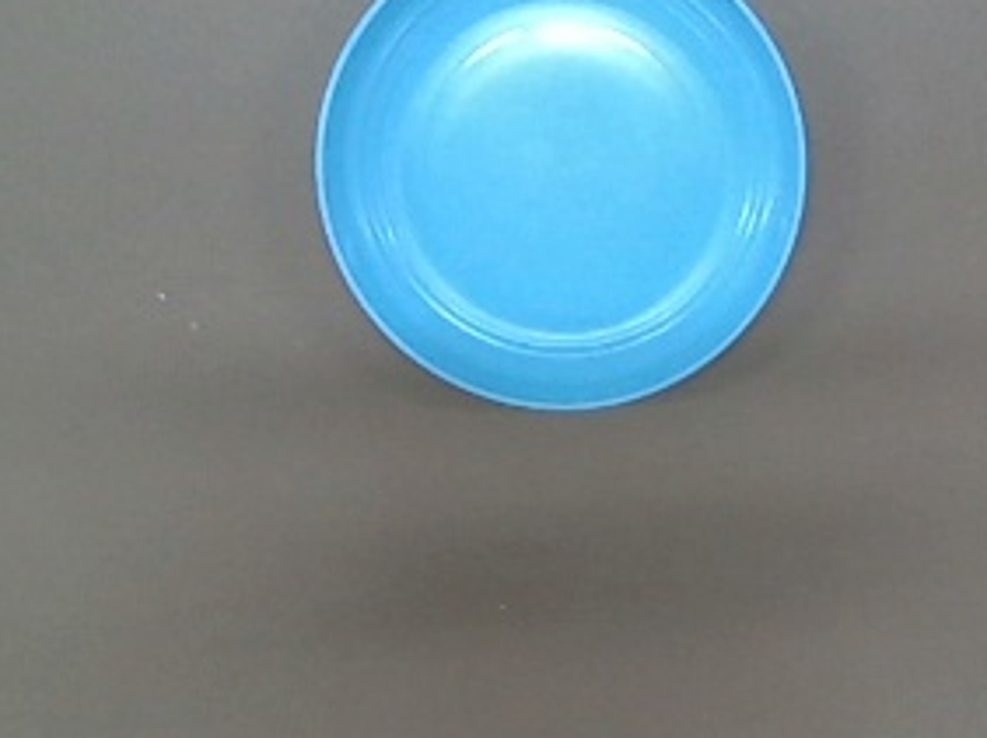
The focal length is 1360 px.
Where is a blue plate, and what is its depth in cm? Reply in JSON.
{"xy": [565, 162], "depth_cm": 56.6}
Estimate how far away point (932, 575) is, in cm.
61.9
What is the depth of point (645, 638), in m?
0.624
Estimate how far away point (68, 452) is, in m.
0.598
